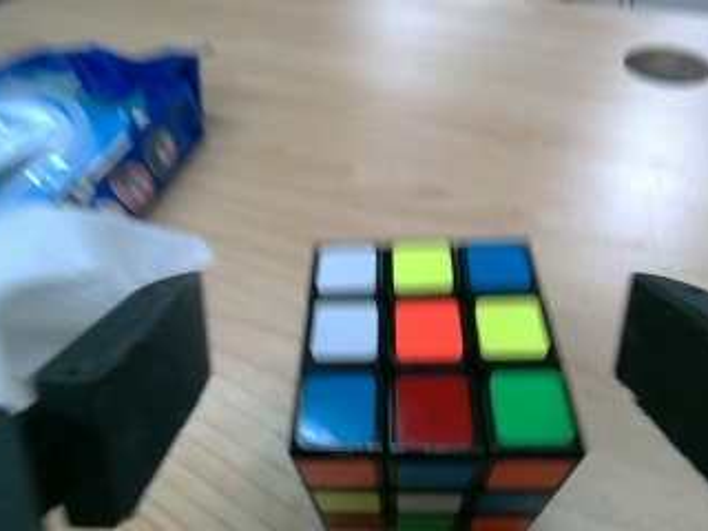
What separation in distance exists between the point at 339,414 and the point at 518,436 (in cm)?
3.4

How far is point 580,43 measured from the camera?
320 mm

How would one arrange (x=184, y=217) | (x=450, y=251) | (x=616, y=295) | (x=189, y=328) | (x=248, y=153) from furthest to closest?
(x=248, y=153), (x=184, y=217), (x=616, y=295), (x=450, y=251), (x=189, y=328)

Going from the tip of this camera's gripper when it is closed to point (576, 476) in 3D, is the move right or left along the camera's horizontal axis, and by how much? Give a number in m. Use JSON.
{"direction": "right", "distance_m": 0.052}

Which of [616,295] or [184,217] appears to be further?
[184,217]

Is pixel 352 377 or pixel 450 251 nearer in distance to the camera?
pixel 352 377

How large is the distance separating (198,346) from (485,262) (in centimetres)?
6.9

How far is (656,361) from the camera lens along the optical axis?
3.21 inches

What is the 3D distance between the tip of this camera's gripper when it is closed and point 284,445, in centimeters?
7.4

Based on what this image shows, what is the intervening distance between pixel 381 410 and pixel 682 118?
25.8cm

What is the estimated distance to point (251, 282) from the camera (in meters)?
0.201

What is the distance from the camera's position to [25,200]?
199 millimetres

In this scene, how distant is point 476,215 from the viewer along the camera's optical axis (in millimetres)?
216

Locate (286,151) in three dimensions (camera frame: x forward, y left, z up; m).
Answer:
(0.263, 0.036, 0.062)

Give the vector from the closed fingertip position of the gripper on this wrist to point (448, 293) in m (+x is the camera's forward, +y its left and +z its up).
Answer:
(0.000, -0.009, 0.000)

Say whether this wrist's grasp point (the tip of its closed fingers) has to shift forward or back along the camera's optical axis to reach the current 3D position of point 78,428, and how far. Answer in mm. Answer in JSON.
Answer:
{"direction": "back", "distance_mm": 54}

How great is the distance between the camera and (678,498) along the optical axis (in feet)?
0.430

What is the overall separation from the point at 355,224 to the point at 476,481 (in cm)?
14.0

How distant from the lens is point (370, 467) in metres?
0.094

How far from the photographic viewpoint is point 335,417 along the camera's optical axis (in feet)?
0.307

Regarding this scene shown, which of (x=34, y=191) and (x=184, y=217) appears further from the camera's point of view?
(x=184, y=217)

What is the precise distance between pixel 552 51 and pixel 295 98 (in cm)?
17.4

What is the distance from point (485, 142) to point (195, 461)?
0.659 feet

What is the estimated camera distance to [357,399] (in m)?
0.096

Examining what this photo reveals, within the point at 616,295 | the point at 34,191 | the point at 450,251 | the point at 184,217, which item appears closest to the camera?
the point at 450,251

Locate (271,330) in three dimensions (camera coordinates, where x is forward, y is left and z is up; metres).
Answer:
(0.184, 0.031, -0.025)

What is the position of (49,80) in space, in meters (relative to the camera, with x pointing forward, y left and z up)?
(0.271, 0.168, 0.102)
